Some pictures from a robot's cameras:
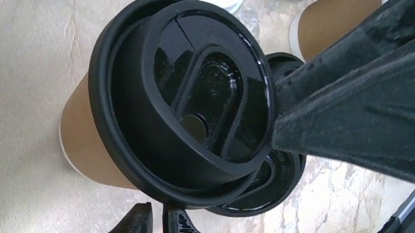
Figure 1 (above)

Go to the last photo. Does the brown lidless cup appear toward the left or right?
right

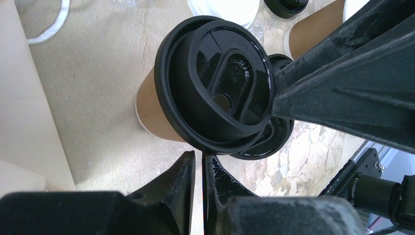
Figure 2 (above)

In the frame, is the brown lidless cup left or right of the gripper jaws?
right

